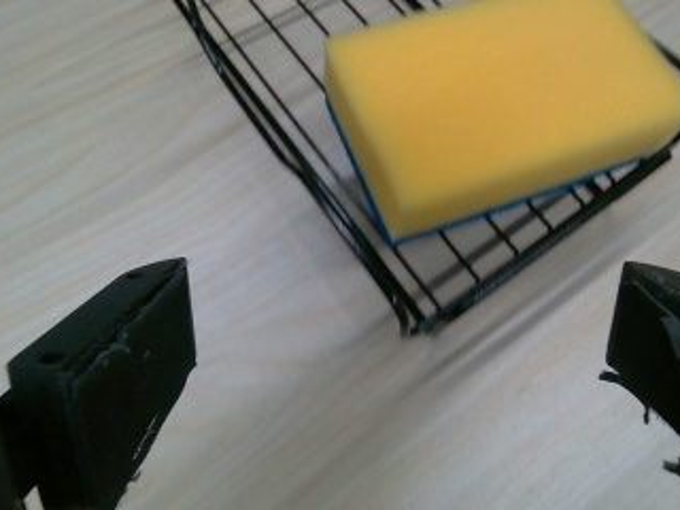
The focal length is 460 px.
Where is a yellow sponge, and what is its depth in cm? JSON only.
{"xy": [498, 96], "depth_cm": 15.2}
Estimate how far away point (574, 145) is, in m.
0.148
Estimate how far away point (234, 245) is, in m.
0.199
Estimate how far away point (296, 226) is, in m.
0.203
